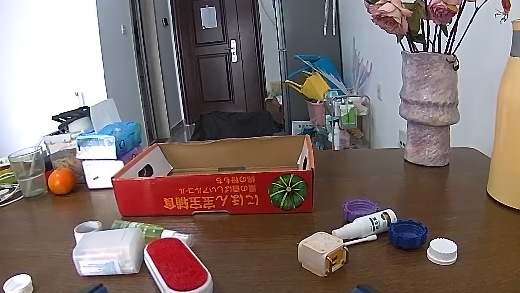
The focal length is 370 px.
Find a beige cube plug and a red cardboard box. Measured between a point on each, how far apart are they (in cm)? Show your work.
Beige cube plug: pixel (323, 252), depth ~ 39.8 cm
Red cardboard box: pixel (261, 173), depth ~ 54.6 cm
Offset in the image plane ~ 11.2 cm
Depth offset = 54.6 - 39.8 = 14.8 cm
Straight-line distance = sqrt(offset in the image plane**2 + depth offset**2) = sqrt(11.2**2 + 14.8**2) = 18.6 cm
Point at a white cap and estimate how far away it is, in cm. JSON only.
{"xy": [442, 252], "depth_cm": 39.2}
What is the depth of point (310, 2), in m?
2.833
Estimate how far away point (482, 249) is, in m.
0.405
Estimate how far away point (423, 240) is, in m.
0.429
